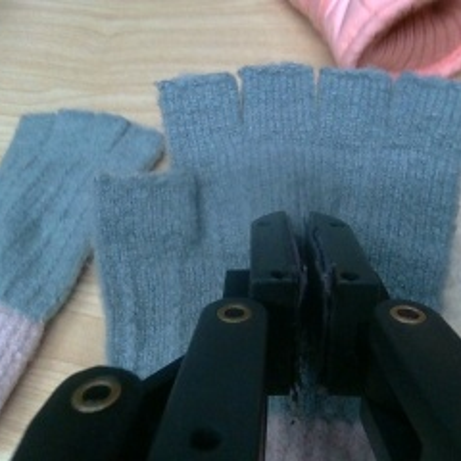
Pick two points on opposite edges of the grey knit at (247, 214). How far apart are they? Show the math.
True span ≈ 9.8 cm
Edges: (96, 232), (458, 190)
Apparent span = sqrt((458 - 96)^2 + (232 - 190)^2) = 364 px
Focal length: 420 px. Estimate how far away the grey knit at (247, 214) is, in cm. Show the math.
Depth = focal length * true span / apparent span = 420 * 9.8 / 364 = 11.3 cm
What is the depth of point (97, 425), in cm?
5.1
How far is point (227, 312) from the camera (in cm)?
7.2
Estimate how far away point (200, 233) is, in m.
0.115
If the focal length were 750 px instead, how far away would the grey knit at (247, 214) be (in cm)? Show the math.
Depth = focal length * true span / apparent span = 750 * 9.8 / 364 = 20.2 cm
